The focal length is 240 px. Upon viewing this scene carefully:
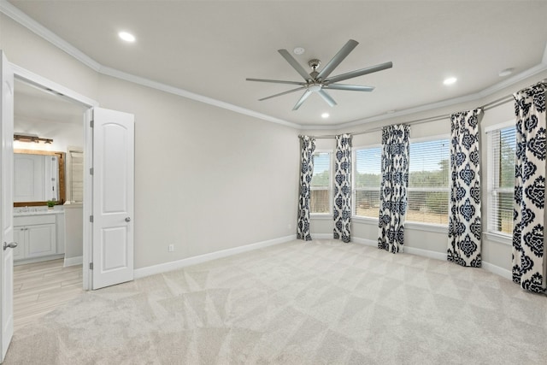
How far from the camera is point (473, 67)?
321 cm

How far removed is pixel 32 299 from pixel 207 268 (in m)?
2.13

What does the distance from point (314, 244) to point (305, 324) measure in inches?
125

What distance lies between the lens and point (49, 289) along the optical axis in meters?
3.29

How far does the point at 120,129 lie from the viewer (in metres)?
3.36

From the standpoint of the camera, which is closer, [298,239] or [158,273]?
[158,273]

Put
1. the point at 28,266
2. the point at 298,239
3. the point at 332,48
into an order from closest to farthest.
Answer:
the point at 332,48 < the point at 28,266 < the point at 298,239

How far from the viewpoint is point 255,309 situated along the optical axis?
275 cm

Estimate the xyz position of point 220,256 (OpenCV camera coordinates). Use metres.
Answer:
(-1.01, 1.40, 4.57)

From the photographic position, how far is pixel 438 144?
4695 millimetres

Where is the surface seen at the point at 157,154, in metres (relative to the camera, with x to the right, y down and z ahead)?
(-1.83, -0.45, 3.83)

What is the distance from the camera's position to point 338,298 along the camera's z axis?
9.84 ft

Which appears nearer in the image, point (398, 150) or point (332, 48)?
point (332, 48)

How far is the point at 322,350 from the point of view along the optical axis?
2066mm

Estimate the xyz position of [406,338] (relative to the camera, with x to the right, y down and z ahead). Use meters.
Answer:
(1.23, 1.44, 2.23)

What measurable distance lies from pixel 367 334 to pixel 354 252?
2.79 m

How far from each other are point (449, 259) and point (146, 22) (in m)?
5.70

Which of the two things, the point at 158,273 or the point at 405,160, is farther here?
the point at 405,160

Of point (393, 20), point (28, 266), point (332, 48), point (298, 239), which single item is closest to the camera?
point (393, 20)

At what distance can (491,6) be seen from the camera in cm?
213

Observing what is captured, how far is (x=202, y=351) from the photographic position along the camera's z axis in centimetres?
205

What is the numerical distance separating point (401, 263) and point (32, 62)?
570 cm

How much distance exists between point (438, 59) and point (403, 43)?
69 cm
